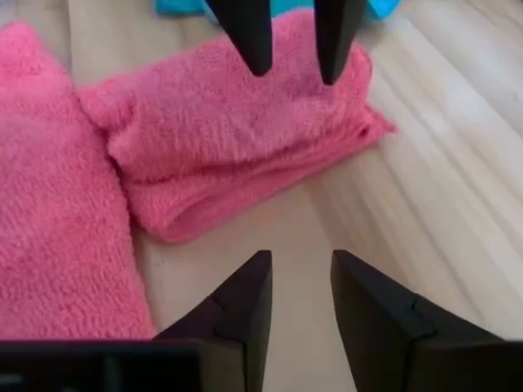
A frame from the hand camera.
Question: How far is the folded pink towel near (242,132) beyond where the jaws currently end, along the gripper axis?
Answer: 8.0 cm.

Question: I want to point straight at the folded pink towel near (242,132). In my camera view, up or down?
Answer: Up.

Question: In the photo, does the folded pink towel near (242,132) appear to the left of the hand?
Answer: Yes.

